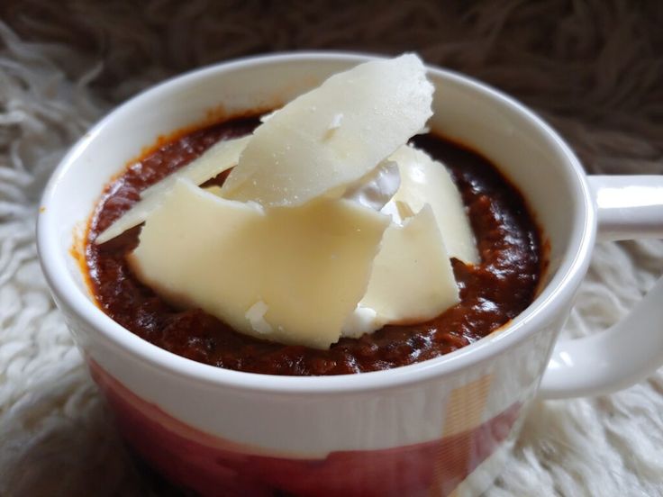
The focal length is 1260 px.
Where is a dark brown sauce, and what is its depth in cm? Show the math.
Pixel: (349, 355)
Edges: (93, 275), (540, 272)
Apparent size = √((540 - 93)² + (275 - 272)²) = 447 px
Actual size ≈ 9.0 cm
Distance = focal length · actual size / apparent size = 1260 · 9.0 / 447 = 25.4 cm
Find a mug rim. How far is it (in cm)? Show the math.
Pixel: (321, 384)
Edges: (41, 266), (586, 262)
Apparent size = √((586 - 41)² + (266 - 262)²) = 545 px
Actual size ≈ 9.9 cm
Distance = focal length · actual size / apparent size = 1260 · 9.9 / 545 = 22.9 cm
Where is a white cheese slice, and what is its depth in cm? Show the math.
Pixel: (260, 262)
Edges: (138, 246), (368, 275)
Apparent size = √((368 - 138)² + (275 - 246)²) = 232 px
Actual size ≈ 4.3 cm
Distance = focal length · actual size / apparent size = 1260 · 4.3 / 232 = 23.4 cm
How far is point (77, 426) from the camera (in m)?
0.283
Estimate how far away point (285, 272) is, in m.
0.235
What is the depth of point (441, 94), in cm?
30.1
